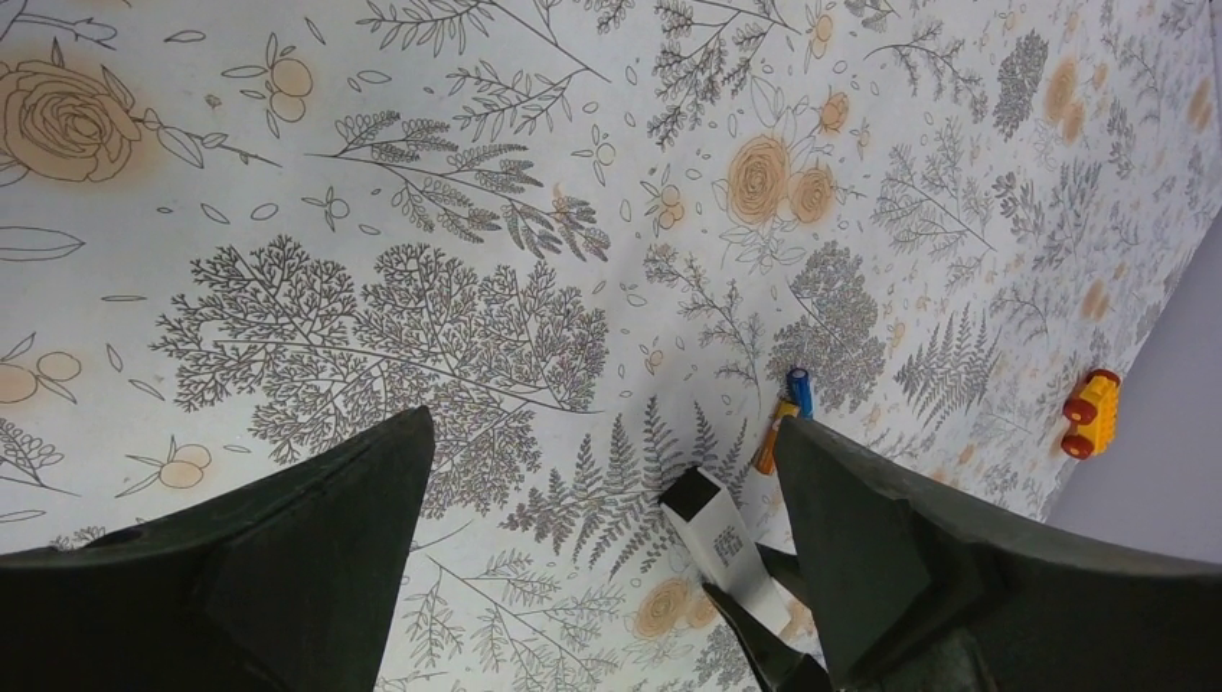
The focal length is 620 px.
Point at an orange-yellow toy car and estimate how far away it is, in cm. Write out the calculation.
Position in the image: (1093, 407)
Edges: (1062, 411), (1115, 416)
Apparent span = sqrt((1115 - 1062)^2 + (416 - 411)^2) = 53 px
Real span: about 5.7 cm
Depth = focal length * real span / apparent span = 620 * 5.7 / 53 = 66.7 cm
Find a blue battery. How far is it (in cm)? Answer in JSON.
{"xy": [800, 378], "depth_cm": 33.9}
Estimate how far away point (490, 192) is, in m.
0.211
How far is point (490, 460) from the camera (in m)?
0.249
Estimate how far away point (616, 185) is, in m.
0.239
